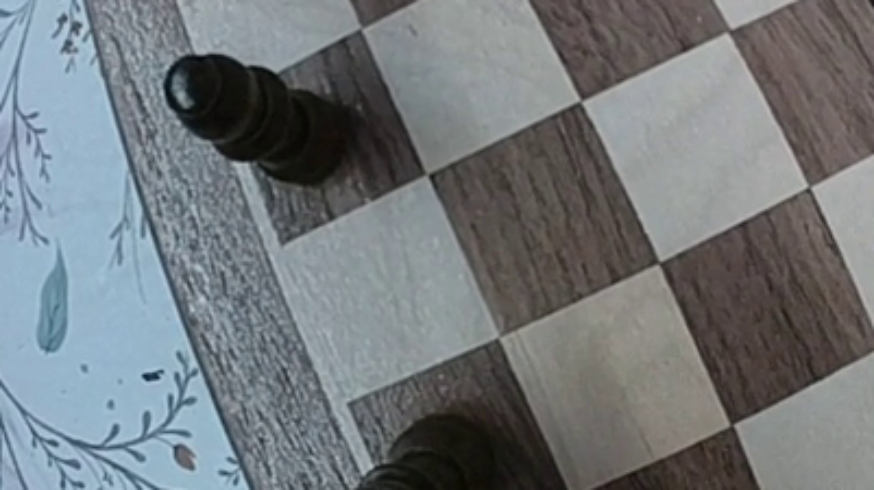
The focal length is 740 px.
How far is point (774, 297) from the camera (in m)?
0.12
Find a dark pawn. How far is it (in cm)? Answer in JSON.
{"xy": [240, 107], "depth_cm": 9.7}
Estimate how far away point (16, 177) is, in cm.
17.3
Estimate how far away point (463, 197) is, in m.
0.13
